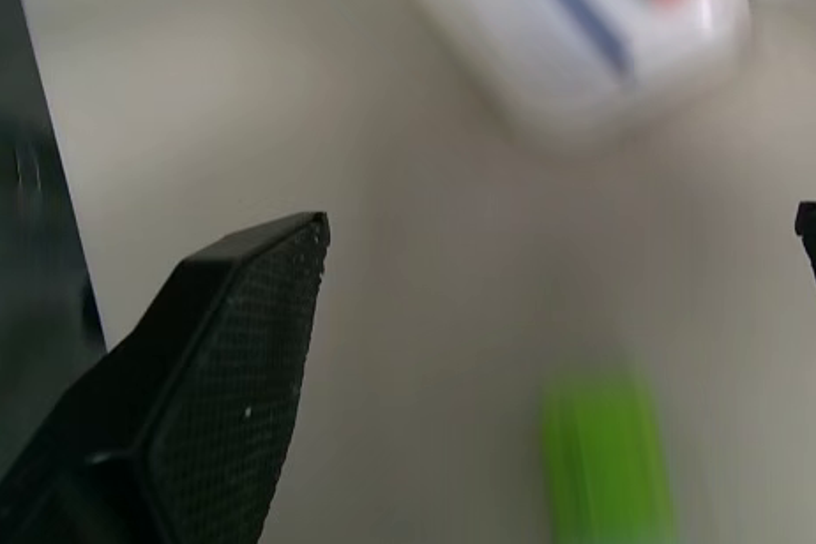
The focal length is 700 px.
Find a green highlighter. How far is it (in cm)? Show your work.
Location: (604, 461)
Edges: (550, 497), (668, 481)
Span in the image = √((668 − 550)² + (497 − 481)²) = 119 px
Actual span ≈ 2.6 cm
Depth = focal length × actual span / span in the image = 700 × 2.6 / 119 = 15.3 cm
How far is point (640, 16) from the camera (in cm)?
23.8
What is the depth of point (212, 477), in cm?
6.4
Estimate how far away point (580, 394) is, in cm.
16.4
